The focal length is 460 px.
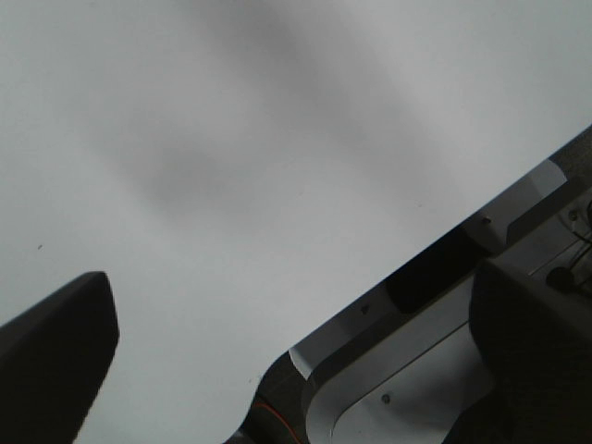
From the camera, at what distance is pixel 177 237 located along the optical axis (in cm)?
24.9

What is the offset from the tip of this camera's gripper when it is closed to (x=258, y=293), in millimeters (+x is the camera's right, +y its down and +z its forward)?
(-20, 21, 139)

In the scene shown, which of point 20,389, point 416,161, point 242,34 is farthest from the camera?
point 416,161

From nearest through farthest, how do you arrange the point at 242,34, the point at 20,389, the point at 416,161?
the point at 20,389
the point at 242,34
the point at 416,161

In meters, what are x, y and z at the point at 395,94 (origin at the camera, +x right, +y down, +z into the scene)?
(0.055, -0.058, 0.249)

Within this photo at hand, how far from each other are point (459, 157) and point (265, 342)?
6.03 inches

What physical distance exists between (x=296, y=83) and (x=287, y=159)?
0.132 feet

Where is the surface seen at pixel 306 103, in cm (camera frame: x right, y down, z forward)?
(0.7, -5.3, 24.4)

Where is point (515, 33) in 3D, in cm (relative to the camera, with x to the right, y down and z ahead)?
(12.0, -9.1, 25.0)

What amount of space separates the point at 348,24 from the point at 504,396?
0.629ft

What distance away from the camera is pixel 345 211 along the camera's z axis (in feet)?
0.84

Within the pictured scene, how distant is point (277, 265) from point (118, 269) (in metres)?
0.09

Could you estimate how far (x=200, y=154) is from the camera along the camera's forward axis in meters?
0.24

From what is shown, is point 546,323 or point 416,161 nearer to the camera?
point 546,323

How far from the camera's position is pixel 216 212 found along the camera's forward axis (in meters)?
0.25

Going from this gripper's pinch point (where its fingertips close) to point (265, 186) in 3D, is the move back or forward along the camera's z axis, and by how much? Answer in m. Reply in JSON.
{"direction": "forward", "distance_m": 0.128}

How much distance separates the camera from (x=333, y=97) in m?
0.24

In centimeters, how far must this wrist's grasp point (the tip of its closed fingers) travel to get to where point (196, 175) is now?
14.2

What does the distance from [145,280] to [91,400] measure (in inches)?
5.77

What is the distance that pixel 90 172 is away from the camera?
0.782 ft

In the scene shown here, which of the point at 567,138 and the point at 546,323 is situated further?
the point at 567,138

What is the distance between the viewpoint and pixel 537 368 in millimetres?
96

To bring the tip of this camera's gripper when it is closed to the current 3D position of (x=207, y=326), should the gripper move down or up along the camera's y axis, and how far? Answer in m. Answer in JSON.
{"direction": "down", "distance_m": 0.039}

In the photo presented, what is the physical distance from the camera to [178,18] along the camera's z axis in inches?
9.07

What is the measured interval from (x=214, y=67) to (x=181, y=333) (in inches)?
5.76

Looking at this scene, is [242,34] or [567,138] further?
[567,138]

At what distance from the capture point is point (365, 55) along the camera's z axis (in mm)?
243
